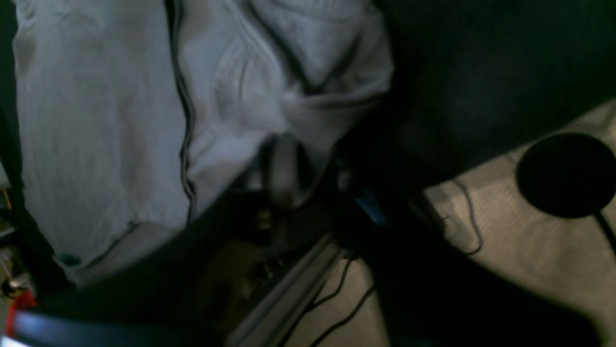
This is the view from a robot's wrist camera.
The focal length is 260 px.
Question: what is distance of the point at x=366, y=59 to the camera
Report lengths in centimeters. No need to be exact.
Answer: 10 cm.

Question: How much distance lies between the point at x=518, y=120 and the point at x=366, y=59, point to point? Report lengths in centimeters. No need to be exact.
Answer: 6 cm.

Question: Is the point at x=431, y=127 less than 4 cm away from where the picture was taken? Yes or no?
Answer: No.

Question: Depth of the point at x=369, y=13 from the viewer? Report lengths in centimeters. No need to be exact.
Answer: 10 cm.

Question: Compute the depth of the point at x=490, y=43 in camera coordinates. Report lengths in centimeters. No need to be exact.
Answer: 9 cm.

